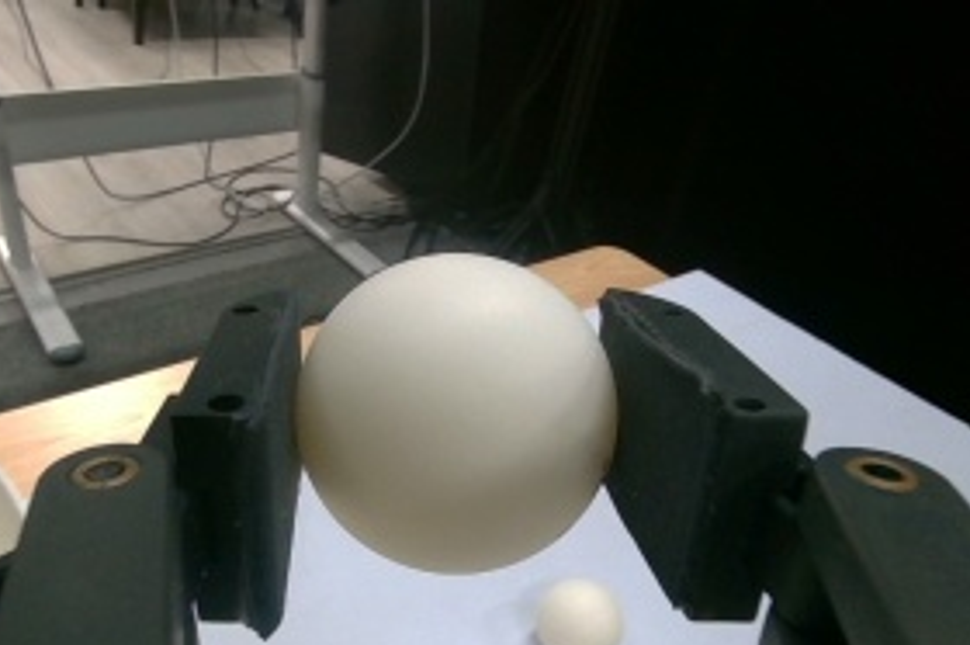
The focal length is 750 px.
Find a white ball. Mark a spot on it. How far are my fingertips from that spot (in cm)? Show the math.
Where the fingertips would meet: at (434, 383), depth ≈ 10.8 cm
White ball: at (583, 625), depth ≈ 33.7 cm
Ahead = object depth - fingertip depth = 33.7 - 10.8 = 22.9 cm
Right of the fingertips ≈ 7.7 cm
Down from the fingertips ≈ 9.9 cm
Distance = sqrt(ahead^2 + right^2 + down^2) = sqrt(22.9^2 + 7.7^2 + 9.9^2) = 26.1 cm
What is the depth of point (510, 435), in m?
0.097
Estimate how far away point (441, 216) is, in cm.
211.7
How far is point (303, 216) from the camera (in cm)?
213.7
